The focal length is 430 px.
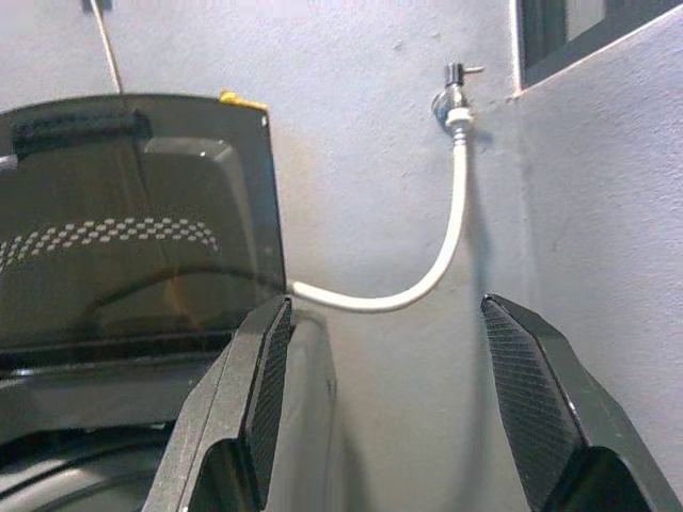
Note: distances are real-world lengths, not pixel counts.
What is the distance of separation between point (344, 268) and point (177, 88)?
375 millimetres

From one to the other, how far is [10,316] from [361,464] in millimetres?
549

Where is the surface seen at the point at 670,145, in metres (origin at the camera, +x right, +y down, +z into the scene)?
(0.294, -0.093, 0.381)

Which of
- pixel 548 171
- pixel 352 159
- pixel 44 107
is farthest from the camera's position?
pixel 352 159

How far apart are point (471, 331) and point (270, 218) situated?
379 millimetres

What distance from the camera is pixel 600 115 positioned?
47.1cm

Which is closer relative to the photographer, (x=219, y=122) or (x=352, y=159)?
(x=219, y=122)

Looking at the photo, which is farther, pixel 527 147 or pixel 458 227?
pixel 527 147

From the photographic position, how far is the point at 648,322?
0.419 meters

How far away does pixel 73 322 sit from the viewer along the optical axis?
521 millimetres

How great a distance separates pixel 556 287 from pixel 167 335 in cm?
50.0

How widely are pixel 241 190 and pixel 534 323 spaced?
427mm

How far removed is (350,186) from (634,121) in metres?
0.367

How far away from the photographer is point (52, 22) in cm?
63.8

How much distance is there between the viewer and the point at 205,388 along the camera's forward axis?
7.6 centimetres

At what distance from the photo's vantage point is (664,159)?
388 millimetres

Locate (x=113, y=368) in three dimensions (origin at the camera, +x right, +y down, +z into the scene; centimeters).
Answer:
(-26.1, 13.6, 49.5)

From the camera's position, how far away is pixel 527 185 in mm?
636

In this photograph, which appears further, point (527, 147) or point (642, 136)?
point (527, 147)

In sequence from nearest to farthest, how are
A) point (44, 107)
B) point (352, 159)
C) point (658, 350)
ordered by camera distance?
point (658, 350), point (44, 107), point (352, 159)

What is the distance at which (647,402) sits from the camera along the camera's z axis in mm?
427

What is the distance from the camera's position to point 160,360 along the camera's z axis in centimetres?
49.2

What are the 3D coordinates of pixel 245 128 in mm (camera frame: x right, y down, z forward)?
(-104, -135, 475)
